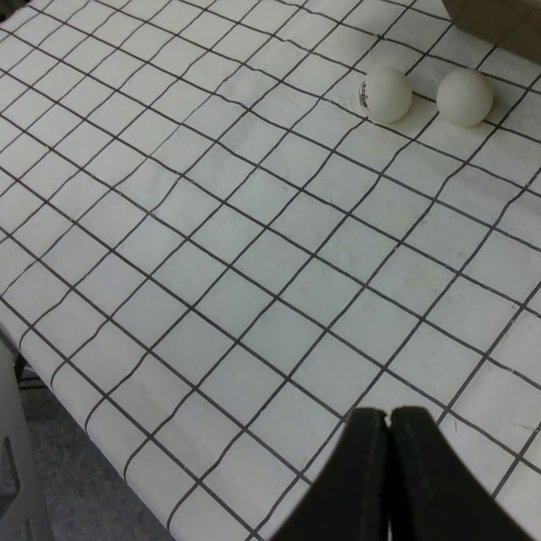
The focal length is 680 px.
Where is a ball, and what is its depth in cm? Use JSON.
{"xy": [463, 96], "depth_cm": 48.6}
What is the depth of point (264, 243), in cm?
49.7
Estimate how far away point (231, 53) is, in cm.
63.1
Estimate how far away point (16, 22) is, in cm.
75.8
